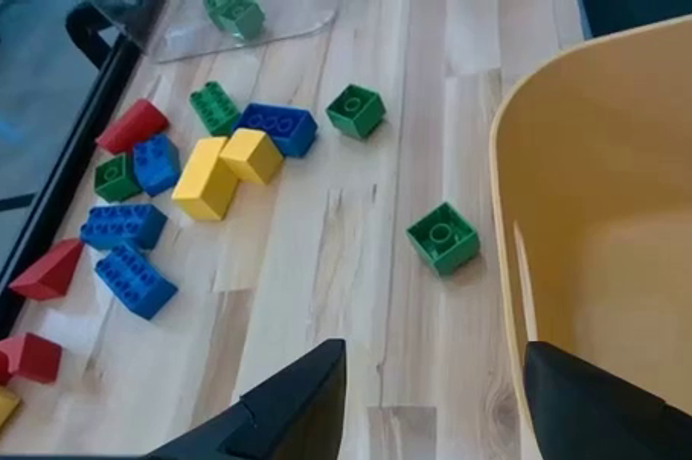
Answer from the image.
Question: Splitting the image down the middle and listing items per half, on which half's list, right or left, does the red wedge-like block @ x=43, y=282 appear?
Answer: Left

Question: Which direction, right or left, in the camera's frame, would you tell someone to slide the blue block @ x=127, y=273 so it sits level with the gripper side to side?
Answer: Right

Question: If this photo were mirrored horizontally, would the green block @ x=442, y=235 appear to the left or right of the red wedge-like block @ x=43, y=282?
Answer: Left

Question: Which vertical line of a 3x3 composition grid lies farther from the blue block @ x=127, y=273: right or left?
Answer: Right

